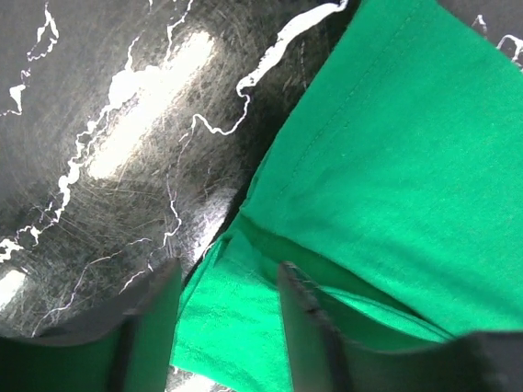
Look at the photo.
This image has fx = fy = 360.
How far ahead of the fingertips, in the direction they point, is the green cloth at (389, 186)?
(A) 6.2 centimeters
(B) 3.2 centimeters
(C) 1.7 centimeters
(B)
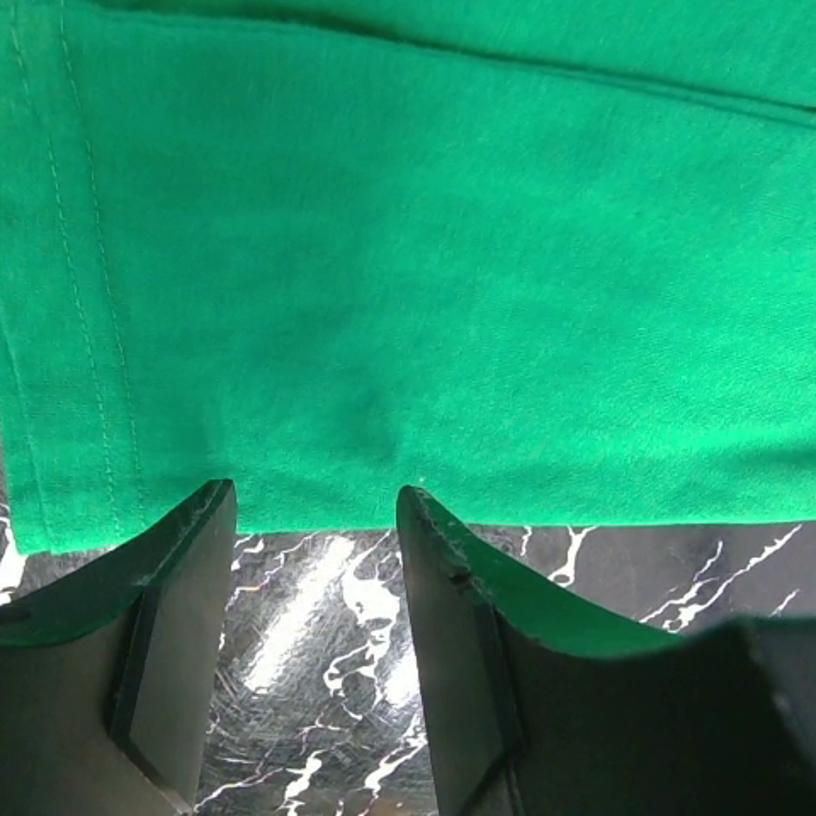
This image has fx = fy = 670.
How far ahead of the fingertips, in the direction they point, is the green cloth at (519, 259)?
3.2 centimeters
